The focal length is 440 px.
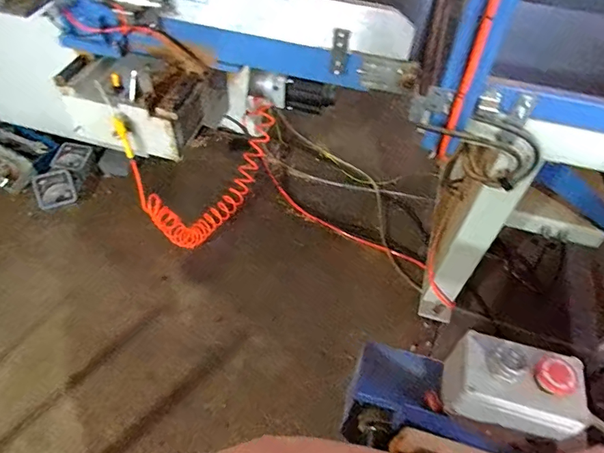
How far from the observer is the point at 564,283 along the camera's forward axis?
5.369ft

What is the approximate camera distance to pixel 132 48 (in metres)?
1.329

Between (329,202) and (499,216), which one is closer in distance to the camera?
(499,216)

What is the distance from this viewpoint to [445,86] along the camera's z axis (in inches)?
36.97

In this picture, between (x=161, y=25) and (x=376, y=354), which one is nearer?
(x=376, y=354)

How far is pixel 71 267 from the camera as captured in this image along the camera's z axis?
5.628 ft

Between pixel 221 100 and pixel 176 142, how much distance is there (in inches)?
12.14

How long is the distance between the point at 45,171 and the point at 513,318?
6.607 ft

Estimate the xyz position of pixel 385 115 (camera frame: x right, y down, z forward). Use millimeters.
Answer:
(384, -510, 2106)

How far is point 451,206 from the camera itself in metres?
1.586

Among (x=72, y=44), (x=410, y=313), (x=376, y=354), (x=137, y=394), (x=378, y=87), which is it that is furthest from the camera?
(x=410, y=313)

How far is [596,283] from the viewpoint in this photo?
5.110 ft

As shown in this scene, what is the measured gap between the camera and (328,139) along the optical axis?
2.210 meters

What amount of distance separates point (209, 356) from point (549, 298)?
1.266 meters

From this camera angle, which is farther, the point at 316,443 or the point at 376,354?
the point at 376,354

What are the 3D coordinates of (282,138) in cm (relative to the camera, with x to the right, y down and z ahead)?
(-9.6, -41.6, 214.5)

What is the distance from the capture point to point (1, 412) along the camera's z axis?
53.20 inches

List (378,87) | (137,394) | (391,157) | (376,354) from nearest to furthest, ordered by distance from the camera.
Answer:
(376,354) < (378,87) < (137,394) < (391,157)

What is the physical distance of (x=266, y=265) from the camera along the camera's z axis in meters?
1.675

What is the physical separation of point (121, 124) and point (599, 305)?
1.652 metres

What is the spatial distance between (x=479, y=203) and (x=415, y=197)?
0.837 m

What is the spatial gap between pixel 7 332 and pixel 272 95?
4.029 feet

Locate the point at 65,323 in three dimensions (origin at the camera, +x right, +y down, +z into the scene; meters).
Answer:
(-0.853, 0.352, 1.566)
